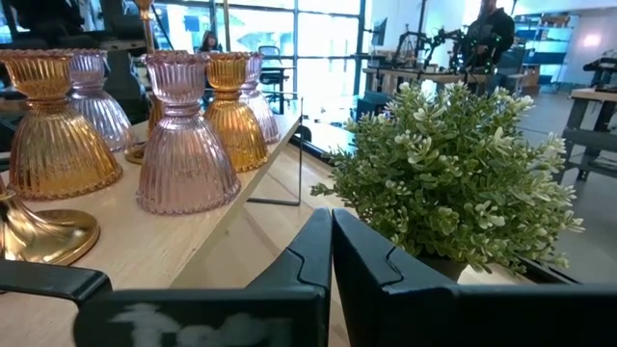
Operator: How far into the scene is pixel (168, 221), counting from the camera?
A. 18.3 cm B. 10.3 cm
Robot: A
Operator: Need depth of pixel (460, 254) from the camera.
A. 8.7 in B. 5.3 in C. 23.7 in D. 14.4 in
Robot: A
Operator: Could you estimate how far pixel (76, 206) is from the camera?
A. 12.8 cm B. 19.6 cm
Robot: B
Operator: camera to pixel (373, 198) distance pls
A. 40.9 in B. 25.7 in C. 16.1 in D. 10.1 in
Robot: D
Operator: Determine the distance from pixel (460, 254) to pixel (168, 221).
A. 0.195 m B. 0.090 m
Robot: A
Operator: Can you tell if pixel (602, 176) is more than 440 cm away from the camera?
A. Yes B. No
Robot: B
